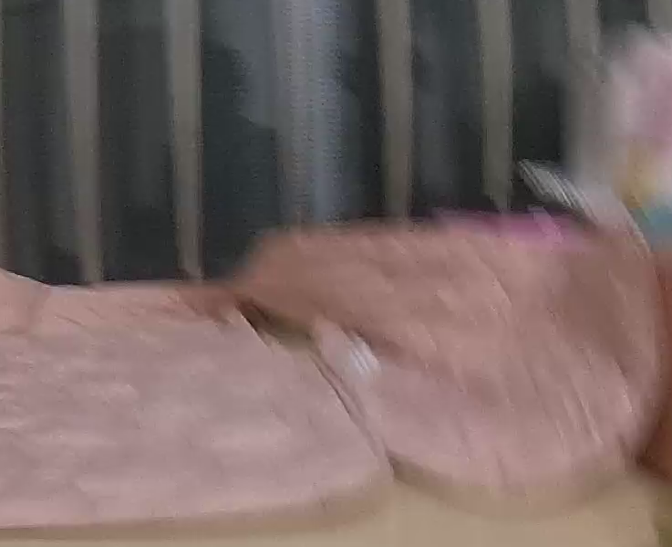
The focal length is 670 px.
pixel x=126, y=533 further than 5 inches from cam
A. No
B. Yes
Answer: B
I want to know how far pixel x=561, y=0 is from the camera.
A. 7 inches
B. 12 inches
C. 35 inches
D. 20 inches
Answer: C
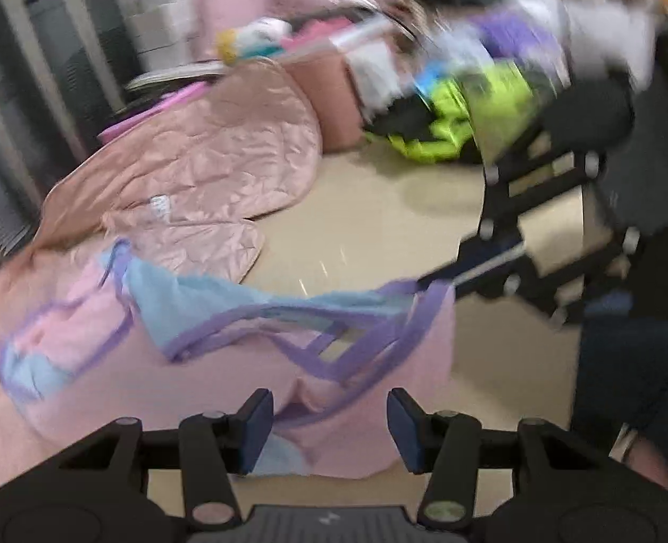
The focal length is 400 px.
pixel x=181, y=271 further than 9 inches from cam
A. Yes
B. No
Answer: A
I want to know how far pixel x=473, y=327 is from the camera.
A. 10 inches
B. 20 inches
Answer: A
